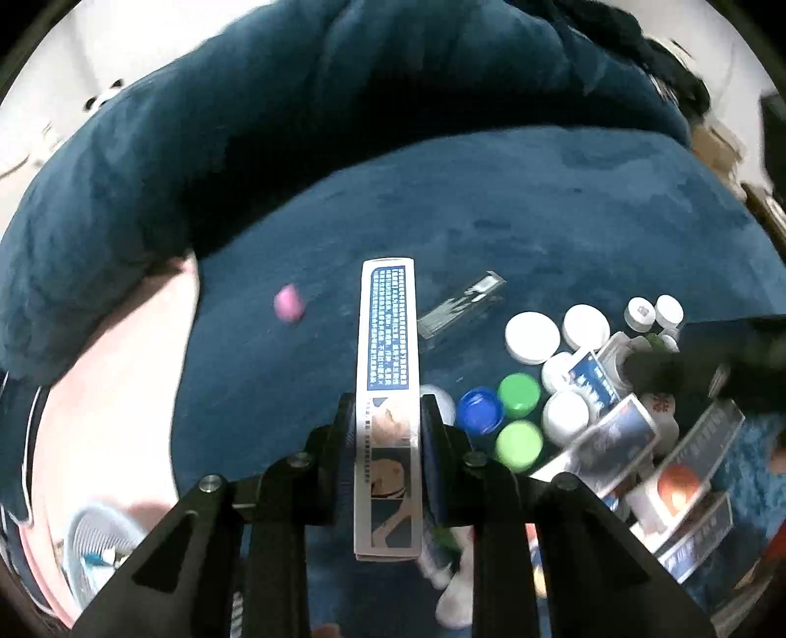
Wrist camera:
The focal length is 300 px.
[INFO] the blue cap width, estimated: 3 cm
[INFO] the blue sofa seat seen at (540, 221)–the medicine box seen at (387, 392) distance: 27 cm
